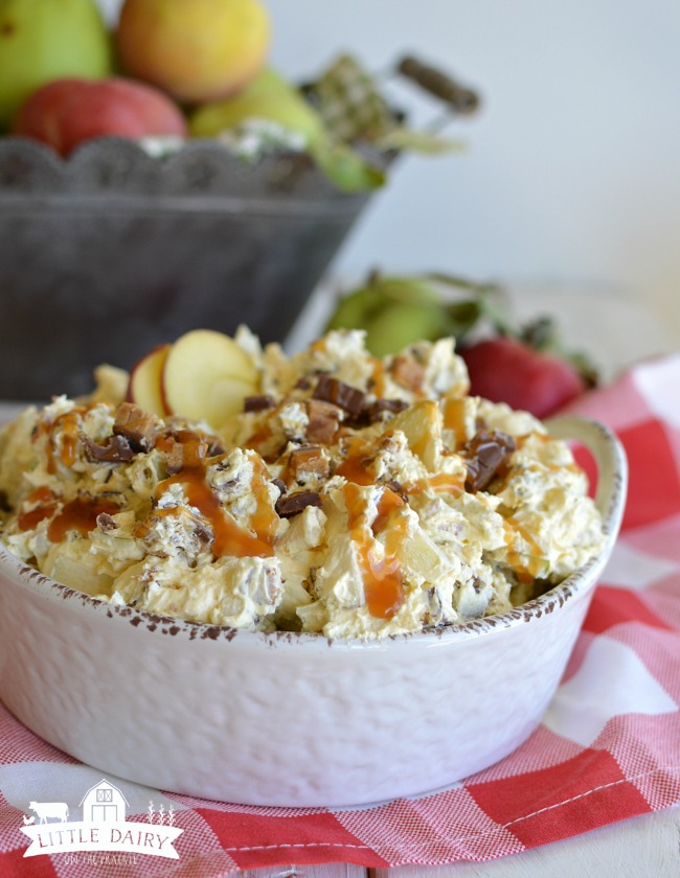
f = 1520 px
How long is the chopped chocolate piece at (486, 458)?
0.9 inches
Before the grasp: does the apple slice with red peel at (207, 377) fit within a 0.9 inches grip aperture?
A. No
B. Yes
A. No
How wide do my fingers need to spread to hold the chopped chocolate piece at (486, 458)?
0.6 inches
